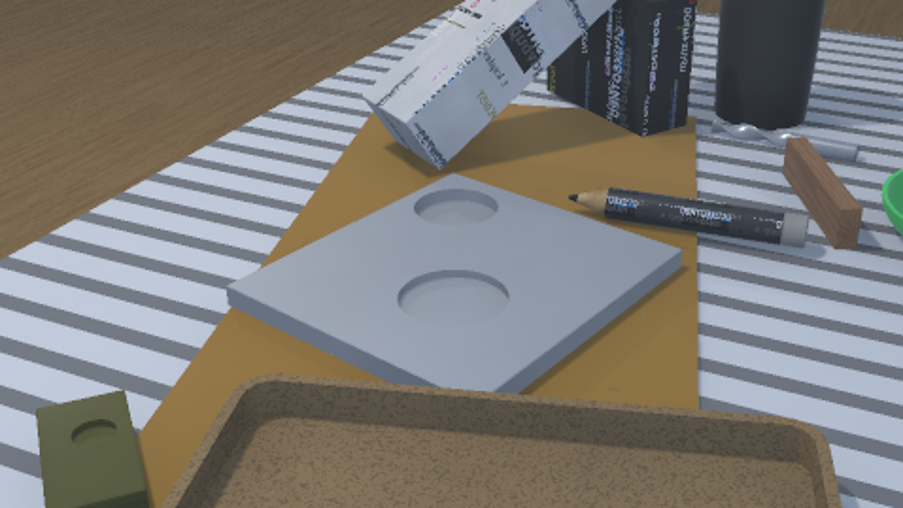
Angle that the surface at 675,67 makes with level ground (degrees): 90
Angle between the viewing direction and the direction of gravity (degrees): 62
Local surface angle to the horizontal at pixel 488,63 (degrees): 89
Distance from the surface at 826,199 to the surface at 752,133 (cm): 13
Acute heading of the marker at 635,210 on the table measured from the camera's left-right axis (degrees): 21
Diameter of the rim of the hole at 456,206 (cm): 5
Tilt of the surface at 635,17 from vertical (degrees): 0
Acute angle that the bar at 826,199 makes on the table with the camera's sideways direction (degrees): 89
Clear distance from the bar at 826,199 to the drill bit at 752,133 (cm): 3
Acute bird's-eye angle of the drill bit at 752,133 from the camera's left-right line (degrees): 29
